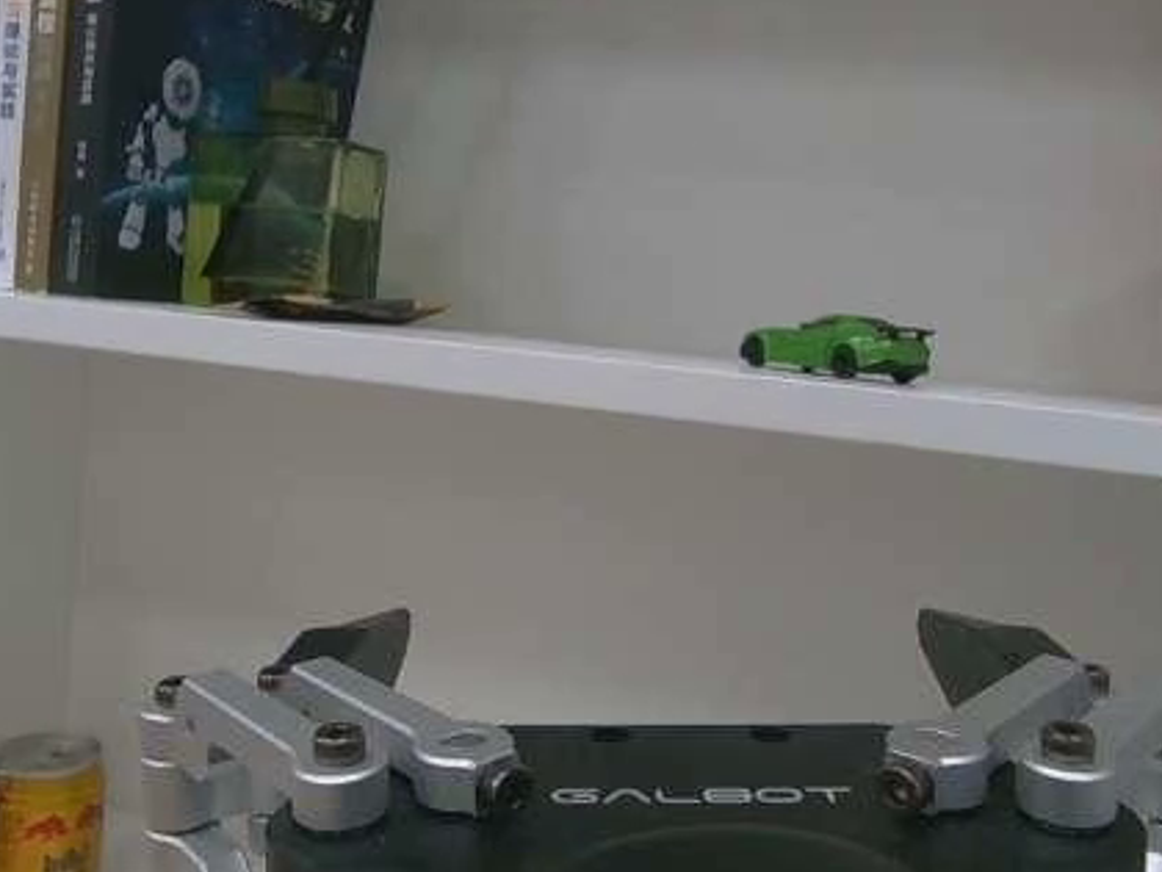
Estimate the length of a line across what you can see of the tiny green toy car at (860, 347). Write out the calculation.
Actual size ~ 7.5 cm
Edges: (746, 337), (930, 354)
Size in pixels = sqrt((930 - 746)**2 + (354 - 337)**2) = 185 px
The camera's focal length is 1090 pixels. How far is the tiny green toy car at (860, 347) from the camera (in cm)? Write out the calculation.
Distance from the camera = focal length * actual size / size in pixels = 1090 * 7.5 / 185 = 44.2 cm
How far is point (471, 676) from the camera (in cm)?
65.7
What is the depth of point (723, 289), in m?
0.610
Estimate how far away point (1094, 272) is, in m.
0.558
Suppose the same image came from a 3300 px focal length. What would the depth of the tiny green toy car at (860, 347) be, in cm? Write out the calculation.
Distance from the camera = focal length * actual size / size in pixels = 3300 * 7.5 / 185 = 133.8 cm
